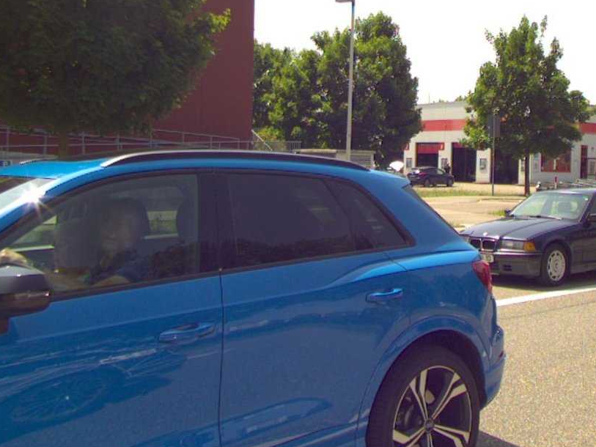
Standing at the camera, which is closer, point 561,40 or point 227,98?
point 227,98

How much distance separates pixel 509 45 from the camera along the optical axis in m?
34.4

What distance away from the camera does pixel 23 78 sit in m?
14.3

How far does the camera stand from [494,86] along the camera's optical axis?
113 feet

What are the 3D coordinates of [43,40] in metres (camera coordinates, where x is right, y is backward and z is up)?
(-3.89, -11.24, 2.71)

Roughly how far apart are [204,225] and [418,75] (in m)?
36.1

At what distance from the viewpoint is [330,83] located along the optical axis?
36.3 meters

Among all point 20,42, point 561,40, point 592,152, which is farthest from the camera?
point 592,152

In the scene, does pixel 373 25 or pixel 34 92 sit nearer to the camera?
pixel 34 92

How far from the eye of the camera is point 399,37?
39.0 metres

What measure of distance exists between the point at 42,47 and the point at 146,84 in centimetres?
185

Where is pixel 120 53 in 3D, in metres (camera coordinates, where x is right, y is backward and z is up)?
(-2.90, -11.96, 2.68)

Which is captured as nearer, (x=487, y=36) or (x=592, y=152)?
(x=487, y=36)

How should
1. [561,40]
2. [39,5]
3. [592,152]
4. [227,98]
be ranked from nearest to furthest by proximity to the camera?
[39,5], [227,98], [561,40], [592,152]

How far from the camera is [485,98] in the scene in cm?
3416

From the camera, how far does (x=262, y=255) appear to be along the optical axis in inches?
158

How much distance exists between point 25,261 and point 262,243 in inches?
48.0

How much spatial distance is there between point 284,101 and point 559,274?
28.6 meters

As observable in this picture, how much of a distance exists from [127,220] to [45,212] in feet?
1.61

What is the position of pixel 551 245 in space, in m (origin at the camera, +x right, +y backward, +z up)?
(3.56, -10.08, -0.29)

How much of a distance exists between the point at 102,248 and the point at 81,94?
31.1 ft

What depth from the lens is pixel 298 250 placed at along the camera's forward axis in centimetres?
404

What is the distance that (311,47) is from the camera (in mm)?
38055
